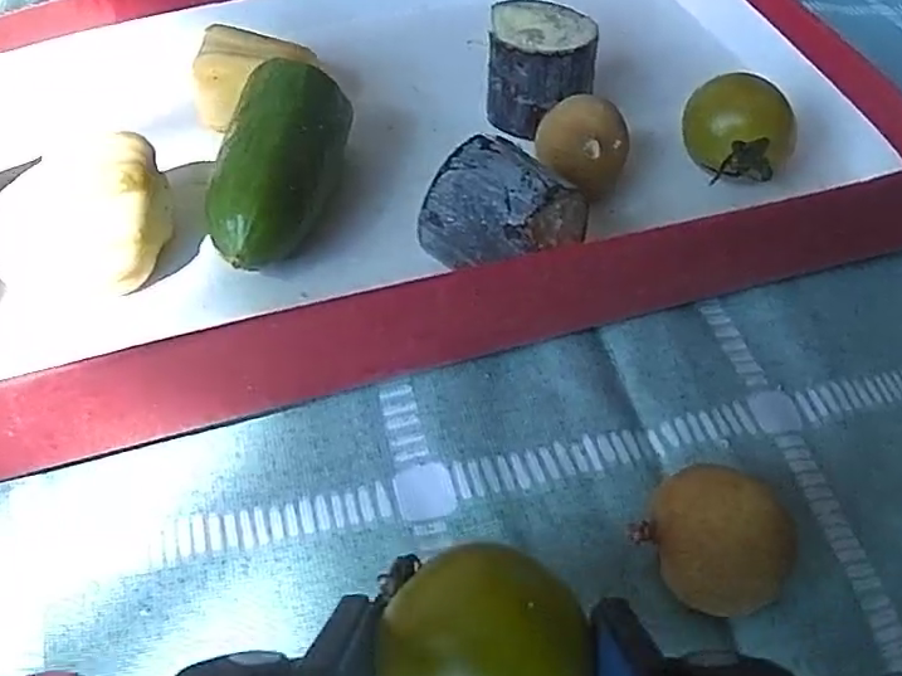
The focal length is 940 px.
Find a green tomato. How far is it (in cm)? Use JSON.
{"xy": [482, 645], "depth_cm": 13.4}
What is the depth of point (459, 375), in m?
0.227
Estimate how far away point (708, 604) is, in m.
0.176
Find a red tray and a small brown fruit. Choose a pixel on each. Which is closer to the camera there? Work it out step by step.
Red tray: at (394, 346), depth ~ 21.3 cm
Small brown fruit: at (721, 541), depth ~ 17.4 cm
Compare the depths: 17.4 < 21.3
Closer: small brown fruit
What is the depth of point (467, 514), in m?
0.202
